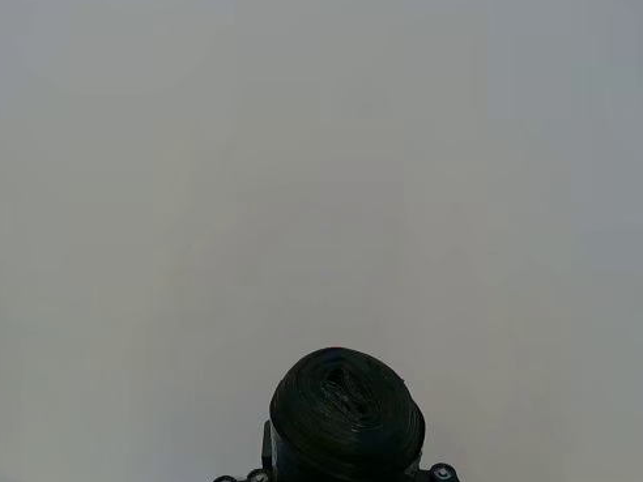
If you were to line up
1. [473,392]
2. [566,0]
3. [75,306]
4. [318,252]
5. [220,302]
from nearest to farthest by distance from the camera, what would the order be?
[566,0] → [473,392] → [318,252] → [220,302] → [75,306]

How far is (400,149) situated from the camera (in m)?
0.378

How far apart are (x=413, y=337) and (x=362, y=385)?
0.278m

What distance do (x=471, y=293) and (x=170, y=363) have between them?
292mm

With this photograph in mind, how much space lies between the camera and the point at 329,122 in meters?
0.397

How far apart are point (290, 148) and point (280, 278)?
0.354 feet

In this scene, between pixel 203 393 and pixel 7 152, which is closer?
pixel 203 393

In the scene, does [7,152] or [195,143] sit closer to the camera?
[195,143]

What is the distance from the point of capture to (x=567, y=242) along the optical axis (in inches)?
13.39

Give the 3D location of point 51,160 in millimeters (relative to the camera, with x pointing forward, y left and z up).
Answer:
(517, 271, 81)

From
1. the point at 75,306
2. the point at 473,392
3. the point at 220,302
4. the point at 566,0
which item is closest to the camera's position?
the point at 566,0

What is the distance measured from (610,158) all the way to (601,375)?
144 millimetres

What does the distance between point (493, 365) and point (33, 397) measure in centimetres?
50.8

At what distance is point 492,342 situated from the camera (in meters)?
0.369

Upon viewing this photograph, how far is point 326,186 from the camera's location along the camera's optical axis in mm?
406

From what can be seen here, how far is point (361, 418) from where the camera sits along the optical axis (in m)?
0.114

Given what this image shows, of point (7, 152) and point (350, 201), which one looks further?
point (7, 152)

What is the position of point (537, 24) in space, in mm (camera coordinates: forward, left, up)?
(331, -137, 137)

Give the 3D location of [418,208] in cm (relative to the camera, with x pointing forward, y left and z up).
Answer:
(37.8, -7.1, 2.3)

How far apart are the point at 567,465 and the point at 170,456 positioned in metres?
0.365

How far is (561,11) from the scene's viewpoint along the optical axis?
12.79 inches

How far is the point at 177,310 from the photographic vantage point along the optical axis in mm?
480

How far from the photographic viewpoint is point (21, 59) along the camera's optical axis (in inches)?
20.16
